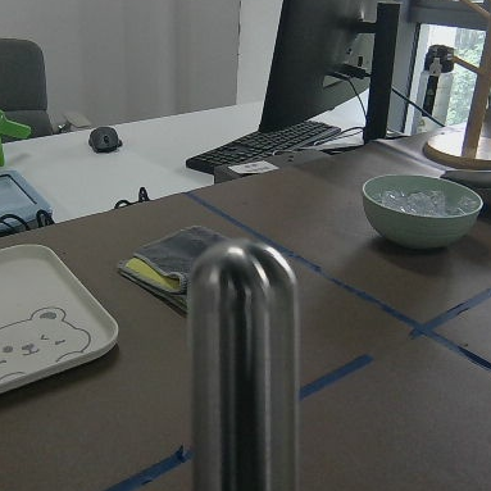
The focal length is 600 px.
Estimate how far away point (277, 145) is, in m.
1.350
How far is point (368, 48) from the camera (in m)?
1.235
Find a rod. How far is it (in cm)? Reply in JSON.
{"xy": [242, 383], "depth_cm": 10.6}
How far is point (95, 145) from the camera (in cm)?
136.1
